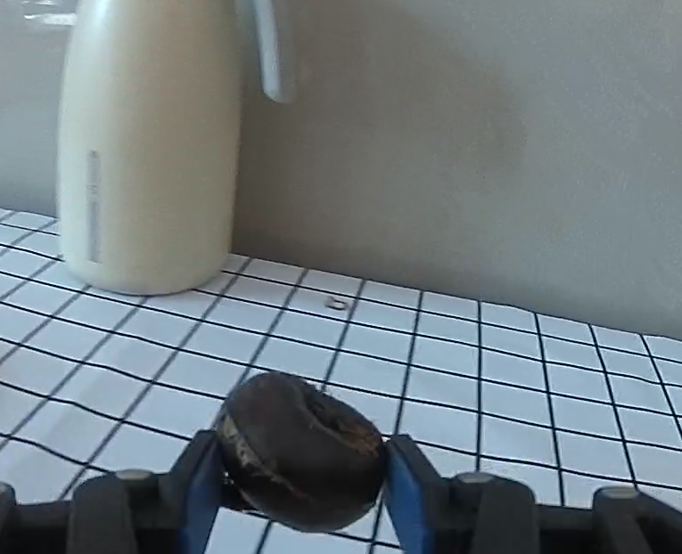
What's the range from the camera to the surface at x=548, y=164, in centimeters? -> 50.4 cm
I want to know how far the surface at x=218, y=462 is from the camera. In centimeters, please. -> 12.7 cm
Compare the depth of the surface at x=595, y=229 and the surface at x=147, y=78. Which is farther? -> the surface at x=595, y=229
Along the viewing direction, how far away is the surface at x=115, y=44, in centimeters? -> 39.5 cm
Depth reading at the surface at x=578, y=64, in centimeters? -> 47.2 cm
